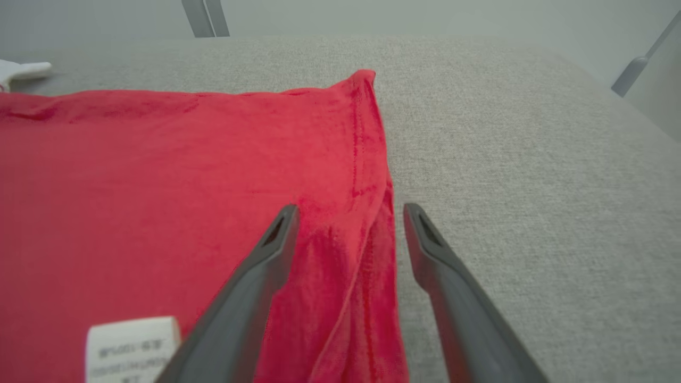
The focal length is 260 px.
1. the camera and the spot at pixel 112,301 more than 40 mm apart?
yes
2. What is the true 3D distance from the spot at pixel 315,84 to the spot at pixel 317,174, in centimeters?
roughly 9.6 cm
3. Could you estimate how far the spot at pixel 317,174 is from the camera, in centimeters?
roughly 13.4 cm
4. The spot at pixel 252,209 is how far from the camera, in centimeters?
roughly 12.2 cm
